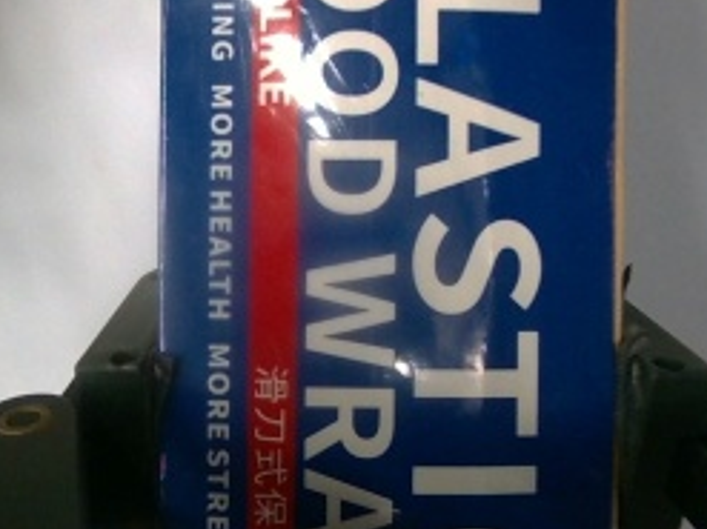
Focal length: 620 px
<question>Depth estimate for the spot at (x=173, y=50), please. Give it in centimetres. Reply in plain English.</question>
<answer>About 7 cm.</answer>
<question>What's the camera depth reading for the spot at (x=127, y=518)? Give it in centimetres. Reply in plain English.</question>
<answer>About 7 cm.</answer>
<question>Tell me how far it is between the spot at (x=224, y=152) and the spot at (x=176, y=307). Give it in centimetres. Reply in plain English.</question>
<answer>My estimate is 2 cm.</answer>
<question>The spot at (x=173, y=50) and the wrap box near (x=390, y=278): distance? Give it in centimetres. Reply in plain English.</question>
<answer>Just about 4 cm.</answer>
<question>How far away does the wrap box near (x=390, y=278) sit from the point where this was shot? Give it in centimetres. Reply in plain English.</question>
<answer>Somewhere near 7 cm.</answer>
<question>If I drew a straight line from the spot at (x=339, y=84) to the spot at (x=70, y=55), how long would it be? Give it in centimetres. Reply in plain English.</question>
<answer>~14 cm</answer>
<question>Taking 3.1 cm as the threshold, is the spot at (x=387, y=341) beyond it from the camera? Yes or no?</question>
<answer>yes</answer>
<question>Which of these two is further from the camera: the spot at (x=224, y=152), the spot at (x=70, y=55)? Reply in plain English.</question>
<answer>The spot at (x=70, y=55) lies farther out.</answer>
